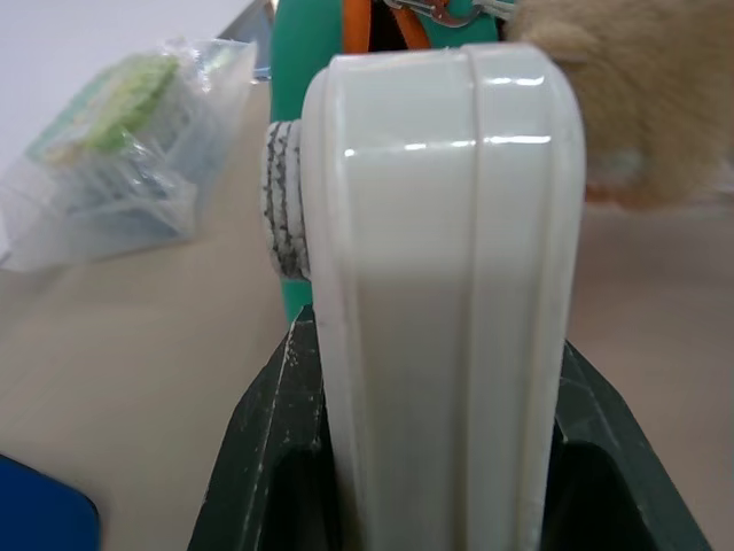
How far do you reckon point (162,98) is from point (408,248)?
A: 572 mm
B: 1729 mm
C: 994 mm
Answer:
A: 572 mm
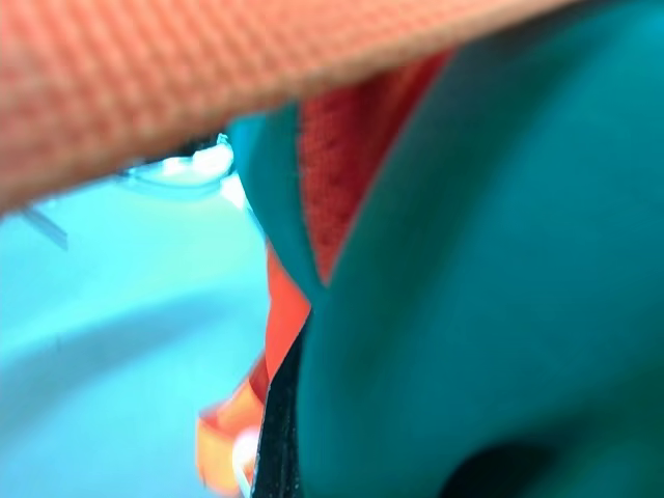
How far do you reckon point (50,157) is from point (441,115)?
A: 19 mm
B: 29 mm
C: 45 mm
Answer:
C: 45 mm
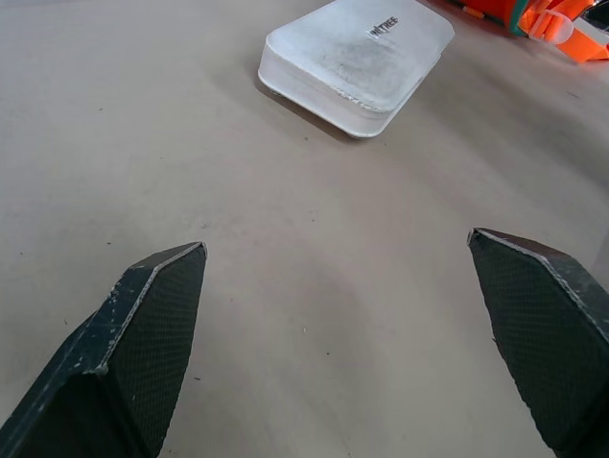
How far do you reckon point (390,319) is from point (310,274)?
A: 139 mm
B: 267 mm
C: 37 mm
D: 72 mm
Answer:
C: 37 mm
